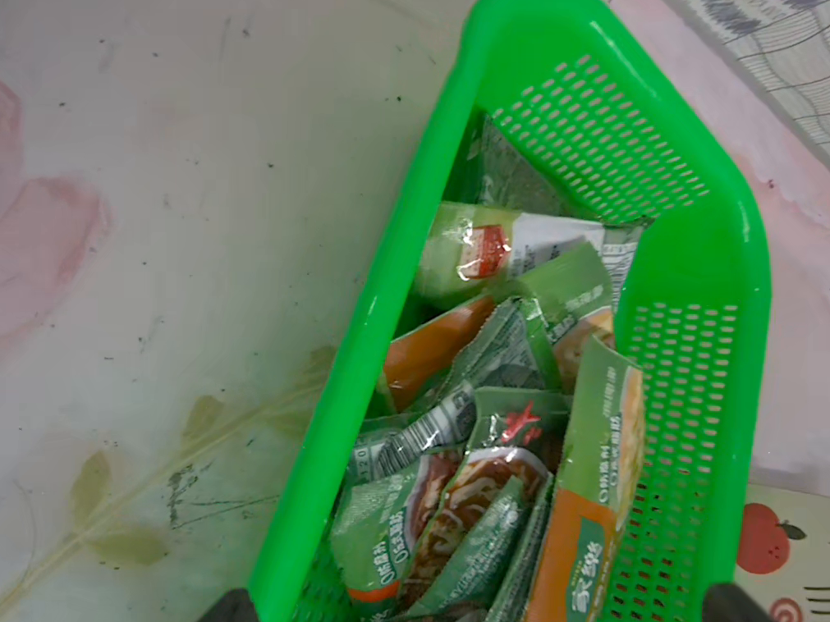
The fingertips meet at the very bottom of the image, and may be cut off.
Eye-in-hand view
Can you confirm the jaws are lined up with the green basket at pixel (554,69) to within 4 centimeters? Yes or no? No.
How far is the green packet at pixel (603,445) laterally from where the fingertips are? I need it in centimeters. Around 5.6 centimeters right.
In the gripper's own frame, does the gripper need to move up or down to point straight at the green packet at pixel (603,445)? In the gripper's own frame, the vertical direction toward the green packet at pixel (603,445) is down.
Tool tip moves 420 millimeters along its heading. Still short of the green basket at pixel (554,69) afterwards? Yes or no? No.
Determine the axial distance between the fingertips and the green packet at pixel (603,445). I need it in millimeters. I'd say 136 millimeters.
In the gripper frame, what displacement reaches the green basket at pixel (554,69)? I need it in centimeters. Go 3.9 centimeters right, 6.0 centimeters up and 25.5 centimeters forward.
